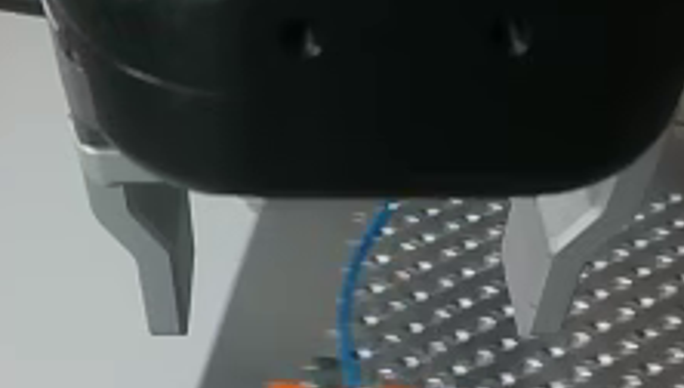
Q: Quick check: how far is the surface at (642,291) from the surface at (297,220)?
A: 16.3 cm
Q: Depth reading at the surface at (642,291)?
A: 43.5 cm
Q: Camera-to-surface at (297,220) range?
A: 45.4 cm
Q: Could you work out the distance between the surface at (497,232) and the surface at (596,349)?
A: 8.0 cm
